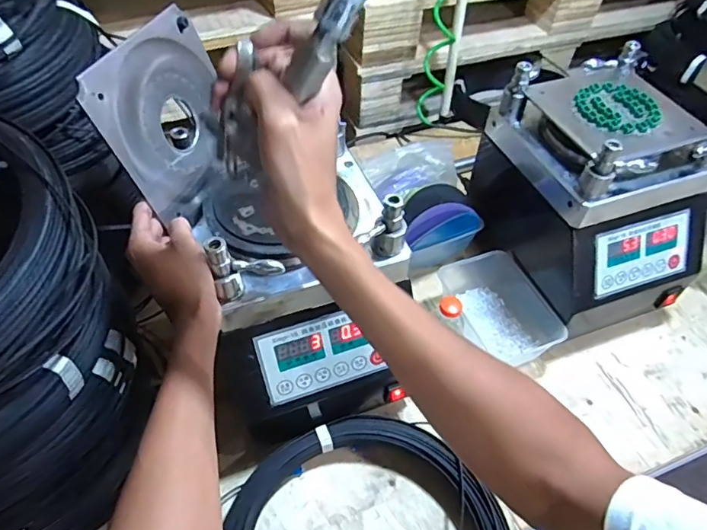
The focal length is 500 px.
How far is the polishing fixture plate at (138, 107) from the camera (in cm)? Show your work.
Edges: (90, 66), (196, 221)
Physical size ≈ 19.3 cm
Apparent size = √((196 − 90)² + (221 − 66)²) = 188 px
Distance from the camera = focal length × physical size ÷ apparent size = 500 × 19.3 ÷ 188 = 51.3 cm
